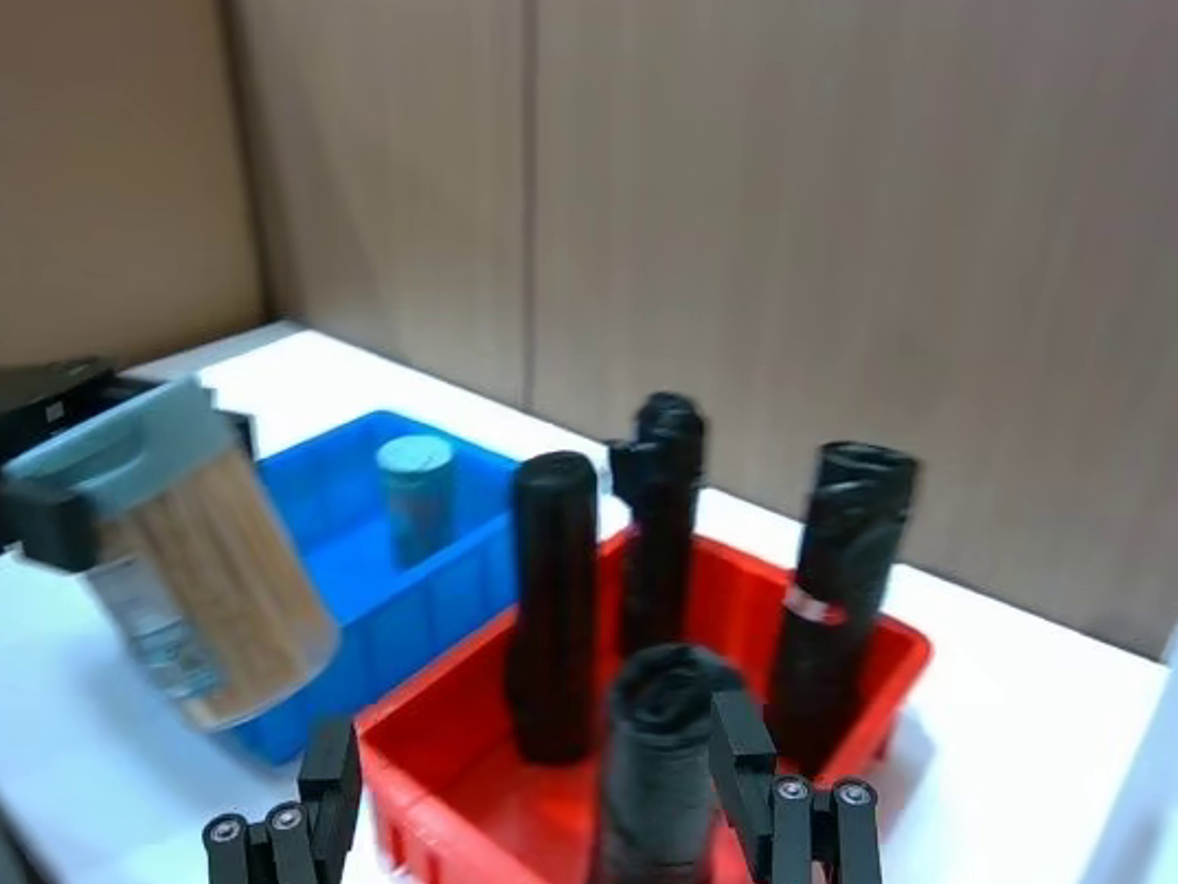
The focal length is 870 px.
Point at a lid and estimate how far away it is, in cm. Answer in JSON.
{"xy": [134, 448], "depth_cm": 19.2}
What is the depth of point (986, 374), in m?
0.514
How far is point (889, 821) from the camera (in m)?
0.416
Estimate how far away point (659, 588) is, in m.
0.474
